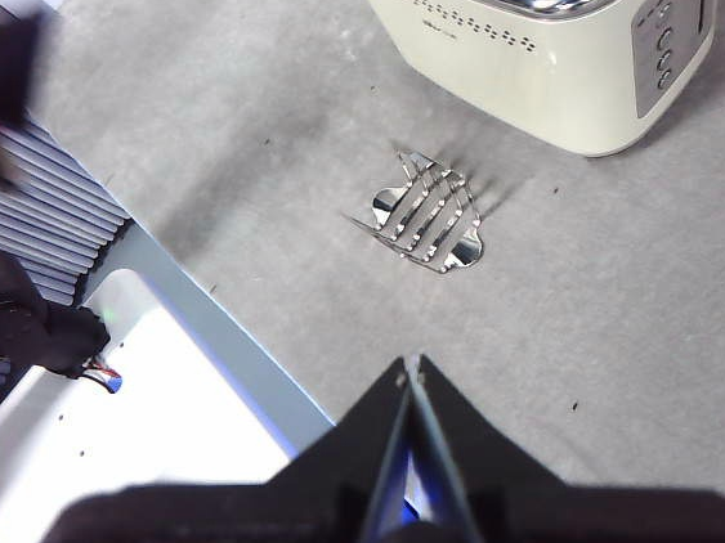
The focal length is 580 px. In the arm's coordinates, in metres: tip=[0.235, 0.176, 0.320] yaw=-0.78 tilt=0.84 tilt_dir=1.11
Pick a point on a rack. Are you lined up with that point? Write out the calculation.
Rack: pixel (429, 209)
Spot straight below the gripper: (558, 478)
Offset right in the picture ≈ -0.085 m
Offset up in the picture ≈ 0.213 m
Picture right, in the arm's axes = (cos(yaw), sin(yaw)) = (cos(-0.78), sin(-0.78)) = (0.711, -0.703)
Picture up, in the arm's axes = (-sin(yaw), cos(yaw)) = (0.703, 0.711)
Move = offset right · picture right + offset up · picture up = -0.085 · (0.711, -0.703) + 0.213 · (0.703, 0.711) = (0.089, 0.211) m
New position = tip + move = (0.235, 0.176) + (0.089, 0.211) = (0.324, 0.387) m
Length of the move = √(0.089² + 0.211²) = 0.229 m
Lined up (within 0.02 m)? 0.229 ≥ 0.02, so no
